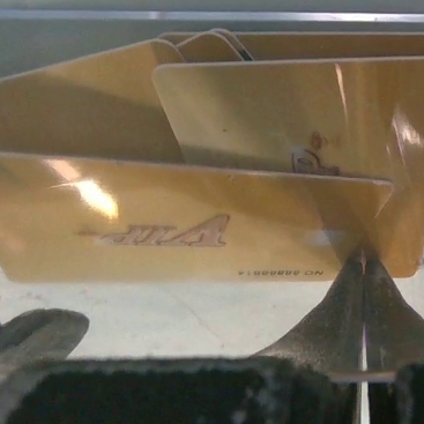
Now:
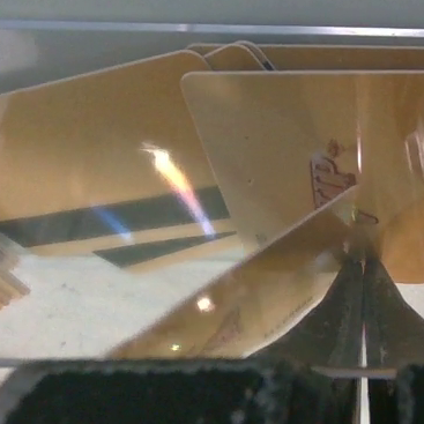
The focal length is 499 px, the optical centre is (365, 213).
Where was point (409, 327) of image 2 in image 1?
on the gripper
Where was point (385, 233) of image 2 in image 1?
[380, 229]
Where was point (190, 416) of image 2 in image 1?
on the gripper
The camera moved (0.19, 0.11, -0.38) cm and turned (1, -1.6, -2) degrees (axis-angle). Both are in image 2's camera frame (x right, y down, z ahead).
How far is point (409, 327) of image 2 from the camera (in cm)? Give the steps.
In image 1: it moves with the camera, so can't triangulate
Depth ≈ 9.4 cm
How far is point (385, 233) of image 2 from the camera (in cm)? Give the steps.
In image 1: (380, 229)
Lens distortion: small
Corrected for the turn = (380, 229) rotated by (-1, 1.6, 2) degrees = (393, 239)
Disparity in x = 393 - 385 = 8 px, too small to triangulate
Depth ≈ 13.2 cm
